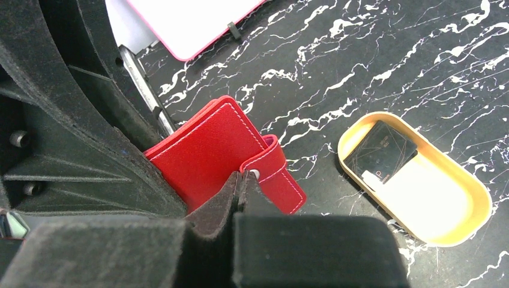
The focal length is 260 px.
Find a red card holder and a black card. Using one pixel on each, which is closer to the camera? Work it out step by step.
Red card holder: pixel (218, 146), depth ≈ 13.5 cm
Black card: pixel (386, 149), depth ≈ 36.4 cm
Comparison: 13.5 < 36.4
Answer: red card holder
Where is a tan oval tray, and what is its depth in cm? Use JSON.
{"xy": [433, 196], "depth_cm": 35.3}
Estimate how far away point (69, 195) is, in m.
0.130
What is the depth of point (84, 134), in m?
0.101
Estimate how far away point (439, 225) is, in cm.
34.4
